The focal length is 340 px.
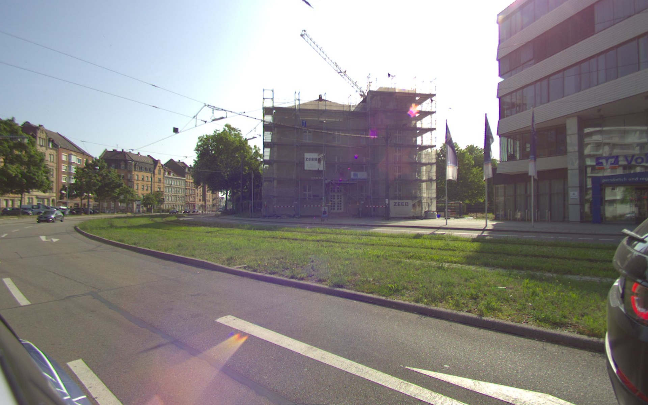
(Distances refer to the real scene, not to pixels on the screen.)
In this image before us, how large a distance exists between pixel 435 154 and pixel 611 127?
16257 mm

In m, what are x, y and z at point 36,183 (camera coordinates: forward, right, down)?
(44.99, -37.68, -2.29)

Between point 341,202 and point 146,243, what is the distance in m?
29.6

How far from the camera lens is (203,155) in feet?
203

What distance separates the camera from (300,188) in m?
40.3

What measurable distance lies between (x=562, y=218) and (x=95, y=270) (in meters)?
34.8

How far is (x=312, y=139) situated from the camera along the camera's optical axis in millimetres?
40834

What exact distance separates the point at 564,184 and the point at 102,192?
77153mm

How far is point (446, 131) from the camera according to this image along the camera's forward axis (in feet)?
74.8

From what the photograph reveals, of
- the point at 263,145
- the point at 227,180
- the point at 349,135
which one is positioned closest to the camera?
the point at 263,145

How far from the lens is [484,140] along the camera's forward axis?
21.4m

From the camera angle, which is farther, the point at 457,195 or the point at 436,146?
the point at 457,195

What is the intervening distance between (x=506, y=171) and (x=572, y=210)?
23.2 feet

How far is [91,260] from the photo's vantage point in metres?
10.1

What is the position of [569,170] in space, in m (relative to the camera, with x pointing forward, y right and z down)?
(26.82, 19.98, -2.40)

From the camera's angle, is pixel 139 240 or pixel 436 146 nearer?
pixel 139 240

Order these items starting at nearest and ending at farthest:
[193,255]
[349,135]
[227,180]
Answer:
1. [193,255]
2. [349,135]
3. [227,180]

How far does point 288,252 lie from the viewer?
10372 mm

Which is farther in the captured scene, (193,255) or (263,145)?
(263,145)

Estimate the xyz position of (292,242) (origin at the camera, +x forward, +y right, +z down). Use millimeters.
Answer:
(13373, -1071, 1583)

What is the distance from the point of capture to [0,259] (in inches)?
412

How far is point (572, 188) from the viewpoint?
2679 cm

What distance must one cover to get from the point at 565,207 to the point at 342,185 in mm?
21046
